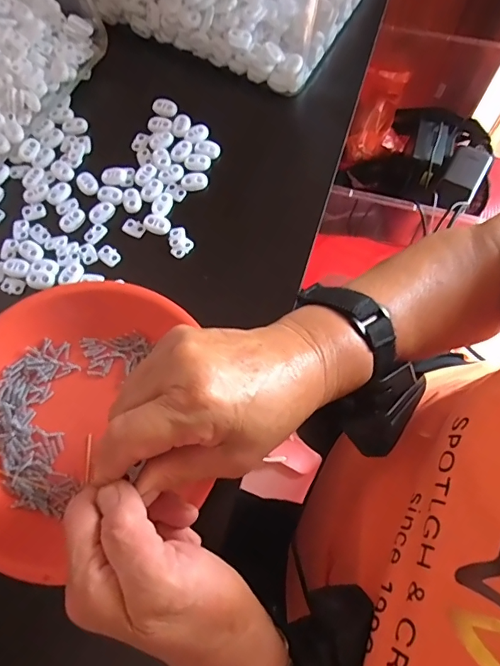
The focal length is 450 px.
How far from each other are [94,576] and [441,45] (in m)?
0.778

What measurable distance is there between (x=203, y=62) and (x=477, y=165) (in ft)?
1.467

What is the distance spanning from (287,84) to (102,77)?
0.180 metres

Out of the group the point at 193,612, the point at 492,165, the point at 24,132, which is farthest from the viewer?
the point at 492,165

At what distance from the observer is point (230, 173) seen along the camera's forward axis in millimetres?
407

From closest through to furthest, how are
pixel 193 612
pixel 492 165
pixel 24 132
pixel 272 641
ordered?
pixel 193 612, pixel 272 641, pixel 24 132, pixel 492 165

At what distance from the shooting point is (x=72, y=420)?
327 mm

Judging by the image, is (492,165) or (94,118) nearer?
(94,118)

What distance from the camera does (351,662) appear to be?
0.723 ft

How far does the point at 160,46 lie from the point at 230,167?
6.10 inches

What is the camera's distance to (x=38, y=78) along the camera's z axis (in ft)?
1.327

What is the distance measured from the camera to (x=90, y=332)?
34.9 cm

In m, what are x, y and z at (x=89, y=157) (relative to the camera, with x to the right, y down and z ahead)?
(-0.144, -0.157, 0.409)

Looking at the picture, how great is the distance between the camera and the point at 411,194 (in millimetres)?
668

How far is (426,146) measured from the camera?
65.7cm

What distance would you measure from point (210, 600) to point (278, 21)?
451mm

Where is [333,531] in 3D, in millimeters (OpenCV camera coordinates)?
(63, 150, 343)

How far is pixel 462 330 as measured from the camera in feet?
1.025

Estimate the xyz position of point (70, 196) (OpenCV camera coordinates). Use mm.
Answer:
(-155, -118, 392)

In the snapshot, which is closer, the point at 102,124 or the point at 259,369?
the point at 259,369

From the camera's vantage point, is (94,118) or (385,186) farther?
(385,186)

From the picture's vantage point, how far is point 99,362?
0.341 meters

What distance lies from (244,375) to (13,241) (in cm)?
27.0
